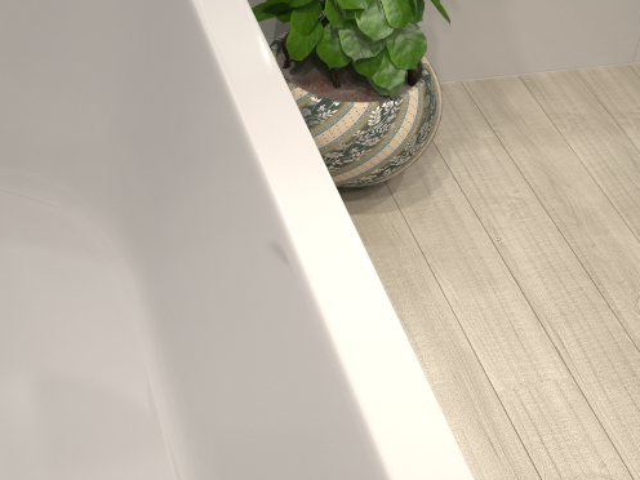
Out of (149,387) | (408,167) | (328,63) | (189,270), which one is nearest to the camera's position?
(189,270)

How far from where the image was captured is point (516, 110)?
2787 mm

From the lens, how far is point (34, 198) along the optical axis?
2347mm

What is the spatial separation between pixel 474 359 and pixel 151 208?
662 mm

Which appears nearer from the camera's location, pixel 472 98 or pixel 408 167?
pixel 408 167

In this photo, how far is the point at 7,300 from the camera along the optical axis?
213cm

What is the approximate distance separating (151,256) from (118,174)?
20cm

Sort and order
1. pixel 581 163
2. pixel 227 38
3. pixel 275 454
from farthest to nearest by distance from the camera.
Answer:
pixel 581 163, pixel 227 38, pixel 275 454

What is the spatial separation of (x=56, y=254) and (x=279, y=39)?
65 centimetres

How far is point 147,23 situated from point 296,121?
571mm

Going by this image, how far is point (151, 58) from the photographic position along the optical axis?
199 centimetres

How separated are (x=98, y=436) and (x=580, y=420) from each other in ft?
2.79

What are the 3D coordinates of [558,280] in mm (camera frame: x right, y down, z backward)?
(490, 84, -2331)

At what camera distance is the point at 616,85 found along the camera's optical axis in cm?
290

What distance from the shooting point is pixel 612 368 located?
84.8 inches

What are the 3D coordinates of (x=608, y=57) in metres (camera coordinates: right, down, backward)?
(0.75, -0.47, -2.94)

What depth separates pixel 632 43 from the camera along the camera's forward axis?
116 inches

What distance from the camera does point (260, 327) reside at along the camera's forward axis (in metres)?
1.47

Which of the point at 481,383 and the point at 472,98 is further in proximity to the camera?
the point at 472,98

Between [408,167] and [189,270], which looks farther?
[408,167]

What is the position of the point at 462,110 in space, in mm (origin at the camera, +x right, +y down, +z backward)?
(346, -315, -2768)

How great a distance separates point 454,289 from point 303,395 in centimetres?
102

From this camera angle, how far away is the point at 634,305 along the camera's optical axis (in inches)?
90.2
